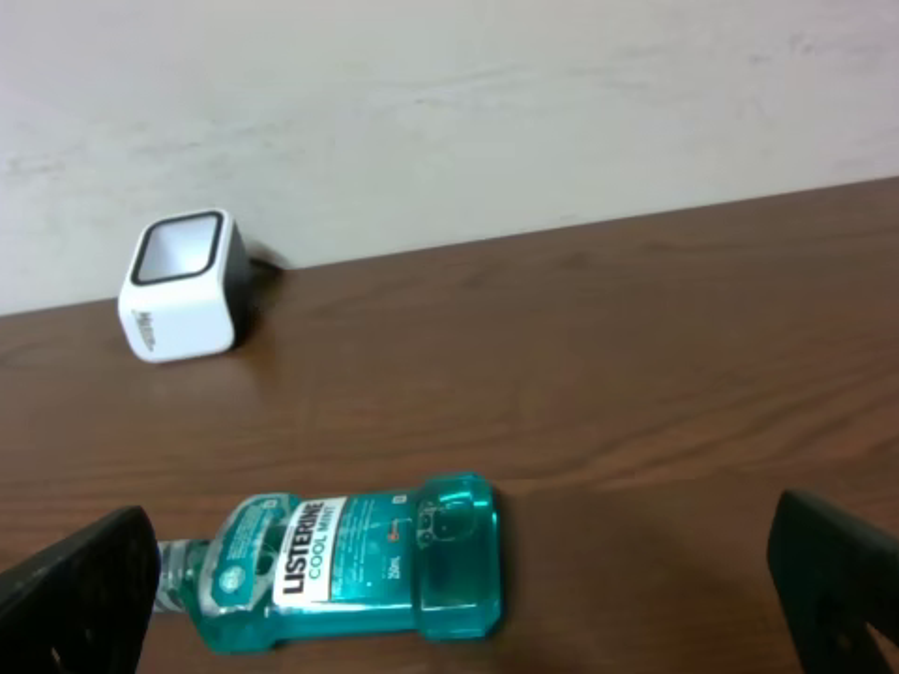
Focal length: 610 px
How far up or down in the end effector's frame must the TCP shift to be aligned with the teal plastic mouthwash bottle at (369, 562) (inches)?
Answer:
Down by 4.7 in
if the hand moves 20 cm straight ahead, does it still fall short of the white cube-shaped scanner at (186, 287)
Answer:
Yes
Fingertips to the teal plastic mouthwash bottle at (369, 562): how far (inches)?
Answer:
About 6.7 in
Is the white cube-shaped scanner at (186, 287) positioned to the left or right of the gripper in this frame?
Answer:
Left
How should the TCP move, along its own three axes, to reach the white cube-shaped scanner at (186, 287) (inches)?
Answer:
Left by 8.2 in, down by 3.6 in and forward by 14.5 in
